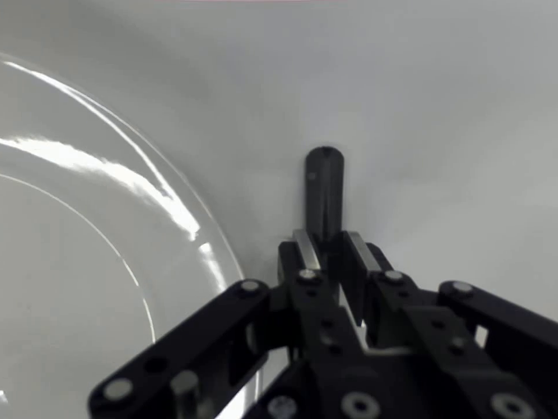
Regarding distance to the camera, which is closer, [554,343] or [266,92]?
[554,343]

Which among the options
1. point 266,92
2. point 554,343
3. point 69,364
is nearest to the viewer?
point 554,343

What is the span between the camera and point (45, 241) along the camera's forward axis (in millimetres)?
168

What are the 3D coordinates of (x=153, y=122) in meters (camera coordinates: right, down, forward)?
(-0.051, -0.035, 0.159)

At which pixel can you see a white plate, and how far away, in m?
(28, 279), 0.172 m

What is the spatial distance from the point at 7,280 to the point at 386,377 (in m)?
0.170

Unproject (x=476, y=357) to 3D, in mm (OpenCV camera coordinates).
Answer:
(41, 31, 88)

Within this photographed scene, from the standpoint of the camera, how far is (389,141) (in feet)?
0.545

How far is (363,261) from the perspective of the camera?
0.465ft

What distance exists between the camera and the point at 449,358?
8.7 cm

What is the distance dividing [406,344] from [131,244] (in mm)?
118

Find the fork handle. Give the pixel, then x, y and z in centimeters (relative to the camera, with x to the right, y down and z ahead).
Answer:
(325, 189), at (1.8, -0.8, 16.3)

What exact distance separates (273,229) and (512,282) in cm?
10.6

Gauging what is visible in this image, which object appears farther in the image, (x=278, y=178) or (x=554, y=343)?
(x=278, y=178)

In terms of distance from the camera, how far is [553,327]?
0.352 feet

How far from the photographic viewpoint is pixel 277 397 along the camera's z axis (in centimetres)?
8.0

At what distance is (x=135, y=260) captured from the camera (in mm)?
171

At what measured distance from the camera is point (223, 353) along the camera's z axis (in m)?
0.100

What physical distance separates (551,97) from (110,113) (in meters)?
0.174
